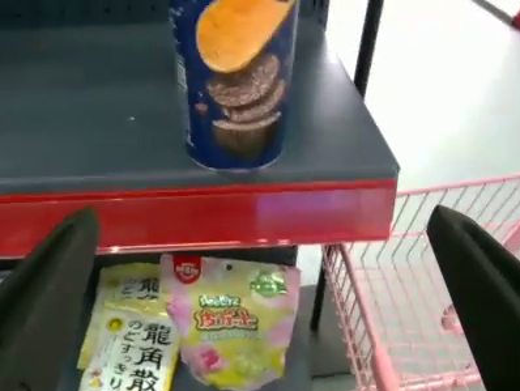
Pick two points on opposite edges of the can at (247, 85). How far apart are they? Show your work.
True span ~ 6.1 cm
Edges: (178, 85), (289, 85)
Span in pixels = 289 - 178 = 111 px
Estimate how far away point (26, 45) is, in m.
0.43
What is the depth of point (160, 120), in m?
0.31
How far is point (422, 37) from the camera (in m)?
2.86
